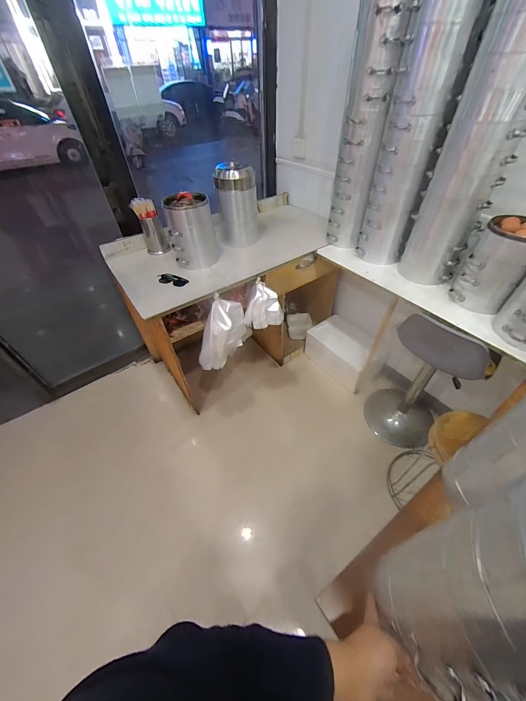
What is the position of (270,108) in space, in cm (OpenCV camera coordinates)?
(4.1, -137.9, 155.3)

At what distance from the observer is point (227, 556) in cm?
112.3

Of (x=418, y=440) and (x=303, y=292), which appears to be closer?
(x=418, y=440)

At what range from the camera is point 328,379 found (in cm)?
155.2

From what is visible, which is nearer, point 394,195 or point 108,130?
point 394,195

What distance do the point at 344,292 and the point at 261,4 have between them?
147.4cm

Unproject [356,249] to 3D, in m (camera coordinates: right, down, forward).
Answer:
(0.431, -0.467, 1.259)

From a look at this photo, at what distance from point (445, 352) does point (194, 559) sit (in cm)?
126.7

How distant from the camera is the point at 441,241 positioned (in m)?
0.992

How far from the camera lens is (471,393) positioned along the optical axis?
1.328 metres

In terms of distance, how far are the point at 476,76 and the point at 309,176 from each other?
901 mm

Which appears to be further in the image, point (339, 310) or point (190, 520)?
point (339, 310)

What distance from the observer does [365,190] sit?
3.840ft

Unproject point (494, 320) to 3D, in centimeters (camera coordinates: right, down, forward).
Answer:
(77.9, -10.1, 91.7)

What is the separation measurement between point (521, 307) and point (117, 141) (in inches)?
70.43

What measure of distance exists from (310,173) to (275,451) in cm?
151.9

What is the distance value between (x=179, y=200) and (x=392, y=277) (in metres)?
0.939

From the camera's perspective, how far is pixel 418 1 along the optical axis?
752 millimetres

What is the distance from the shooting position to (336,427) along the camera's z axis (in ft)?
4.416

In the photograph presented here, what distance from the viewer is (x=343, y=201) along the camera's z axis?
3.947 feet

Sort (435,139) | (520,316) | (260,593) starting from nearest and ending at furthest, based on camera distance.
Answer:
1. (520,316)
2. (435,139)
3. (260,593)

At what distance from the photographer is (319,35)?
1233 mm

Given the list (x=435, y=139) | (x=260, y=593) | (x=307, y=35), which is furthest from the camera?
(x=307, y=35)
